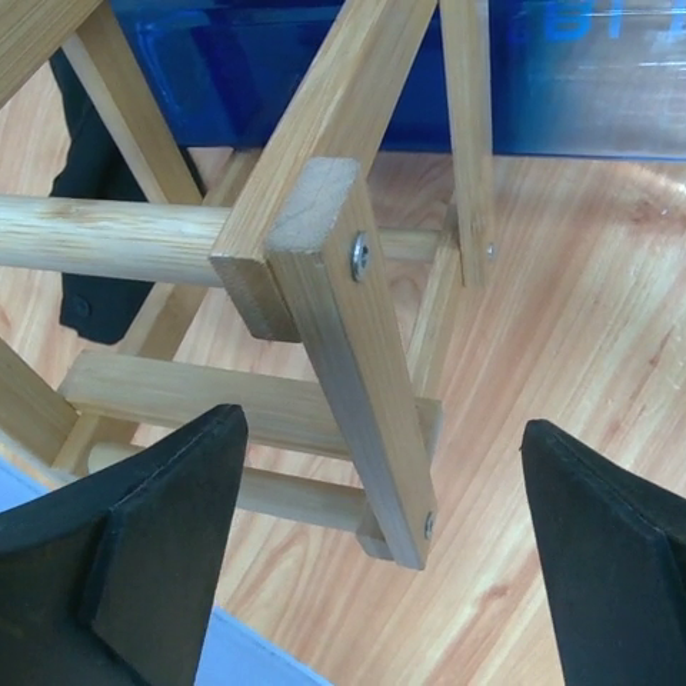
Input: If you slide a sheet of paper up over the printed photo from its bottom edge, which of the blue bottle at [626, 70] or the end slat at [355, 356] gets hidden first?
Output: The end slat
Input: If a tool must reach the blue bottle at [626, 70] from the side facing the end slat at [355, 356], is that left or right, from the camera's view?
Output: Left
Input: Were both items moved onto the same ray from the camera without changing their distances, which would be the occluded one, the end slat at [355, 356] or the blue bottle at [626, 70]?
Output: The blue bottle
Input: After rotating the image 180 degrees, is the blue bottle at [626, 70] on the right or left of the end slat at [355, 356]?
Output: Left
Input: Suppose the end slat at [355, 356] were placed in the blue bottle at [626, 70]'s spot. Would it appear larger in the camera image than it does now?
Output: No
Input: Rotate this image 180 degrees: would the blue bottle at [626, 70] then appear higher than the end slat at [355, 356]?
Output: No
